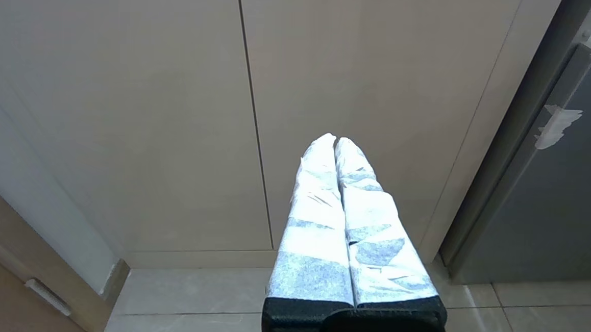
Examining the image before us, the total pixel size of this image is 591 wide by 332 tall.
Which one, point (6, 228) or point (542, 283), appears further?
point (542, 283)

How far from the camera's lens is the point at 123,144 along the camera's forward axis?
2.639 ft

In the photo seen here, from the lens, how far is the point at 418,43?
0.64 m

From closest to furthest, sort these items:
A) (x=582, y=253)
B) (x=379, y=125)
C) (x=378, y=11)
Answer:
(x=378, y=11) < (x=379, y=125) < (x=582, y=253)

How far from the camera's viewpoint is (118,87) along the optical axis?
2.301 feet

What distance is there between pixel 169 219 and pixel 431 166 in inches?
30.01

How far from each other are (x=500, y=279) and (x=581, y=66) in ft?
2.60

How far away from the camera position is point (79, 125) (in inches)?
30.28

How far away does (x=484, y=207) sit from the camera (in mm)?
946

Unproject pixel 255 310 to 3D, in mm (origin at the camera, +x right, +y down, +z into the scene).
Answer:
(-126, 466, 1066)

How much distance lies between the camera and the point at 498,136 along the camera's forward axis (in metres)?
0.85

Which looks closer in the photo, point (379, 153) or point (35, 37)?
point (35, 37)

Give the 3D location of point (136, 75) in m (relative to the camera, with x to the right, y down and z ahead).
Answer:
(-0.324, -0.185, 0.683)

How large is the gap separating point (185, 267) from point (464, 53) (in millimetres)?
1080

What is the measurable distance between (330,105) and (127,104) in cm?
44.3

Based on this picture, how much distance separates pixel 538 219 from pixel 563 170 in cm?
18.9

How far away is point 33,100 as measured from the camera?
0.72 m

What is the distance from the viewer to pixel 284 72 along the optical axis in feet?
2.22

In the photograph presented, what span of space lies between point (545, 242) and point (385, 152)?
1.991 ft

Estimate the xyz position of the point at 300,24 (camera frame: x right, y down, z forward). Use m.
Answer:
(0.011, -0.262, 0.612)

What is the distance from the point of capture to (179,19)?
607 millimetres

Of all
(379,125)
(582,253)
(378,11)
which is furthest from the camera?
(582,253)
